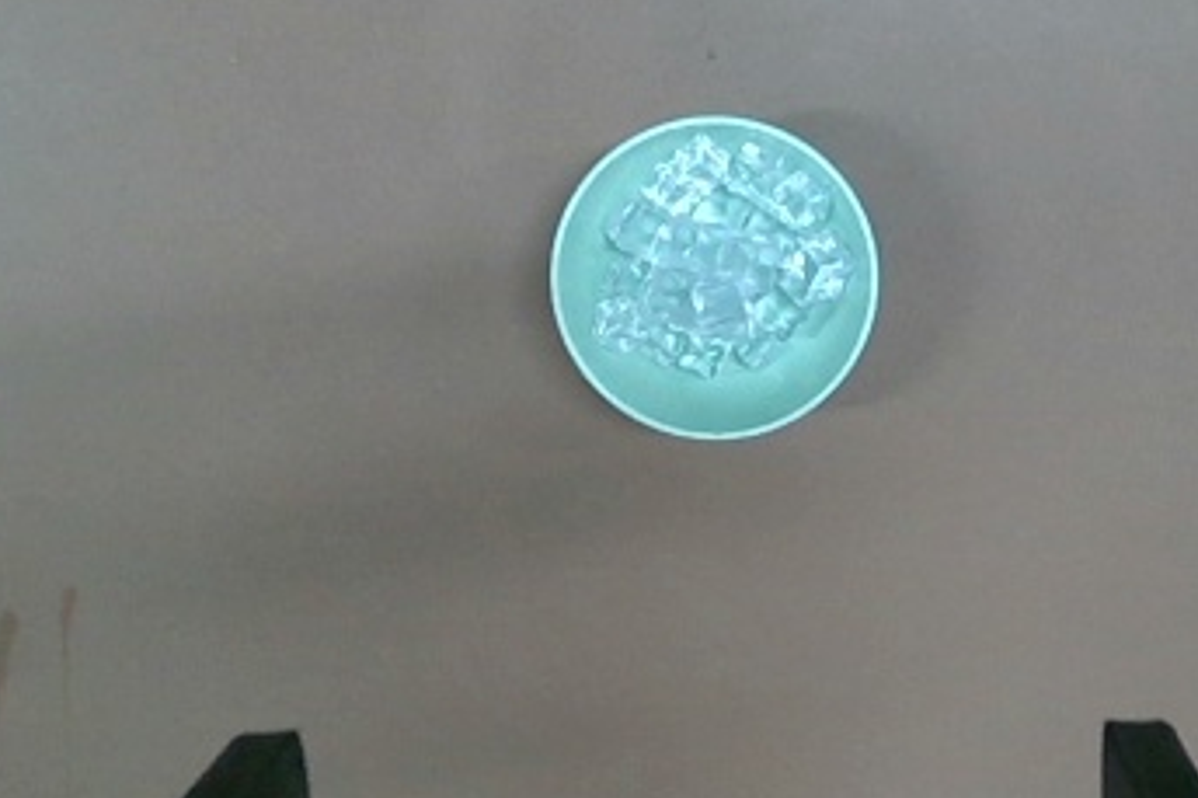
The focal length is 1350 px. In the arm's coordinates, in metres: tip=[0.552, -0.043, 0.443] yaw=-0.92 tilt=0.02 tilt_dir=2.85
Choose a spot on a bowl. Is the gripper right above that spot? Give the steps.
Bowl: pixel (715, 416)
Spot straight below the gripper: (779, 272)
Gap right in the picture ≈ -0.027 m
Gap up in the picture ≈ -0.060 m
Picture right, in the arm's axes = (cos(yaw), sin(yaw)) = (cos(-0.92), sin(-0.92)) = (0.606, -0.796)
Picture up, in the arm's axes = (-sin(yaw), cos(yaw)) = (0.796, 0.606)
Move = gap right × picture right + gap up × picture up = -0.027 × (0.606, -0.796) + (-0.060) × (0.796, 0.606) = (-0.064, -0.015) m
New position = tip + move = (0.552, -0.043) + (-0.064, -0.015) = (0.488, -0.058) m
Length of the move = √((-0.064)² + (-0.015)²) = 0.066 m
Lined up (within 0.02 m)? 0.066 ≥ 0.02, so no
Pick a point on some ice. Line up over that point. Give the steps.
Ice: pixel (708, 273)
Spot straight below the gripper: (779, 272)
Gap right in the picture ≈ -0.029 m
Gap up in the picture ≈ 0.000 m
Picture right, in the arm's axes = (cos(yaw), sin(yaw)) = (cos(-0.92), sin(-0.92)) = (0.606, -0.796)
Picture up, in the arm's axes = (-sin(yaw), cos(yaw)) = (0.796, 0.606)
Move = gap right × picture right + gap up × picture up = -0.029 × (0.606, -0.796) + 0.000 × (0.796, 0.606) = (-0.018, 0.023) m
New position = tip + move = (0.552, -0.043) + (-0.018, 0.023) = (0.534, -0.020) m
Length of the move = √((-0.018)² + 0.023²) = 0.029 m
Lined up before moving (within 0.02 m)? 0.029 ≥ 0.02, so no
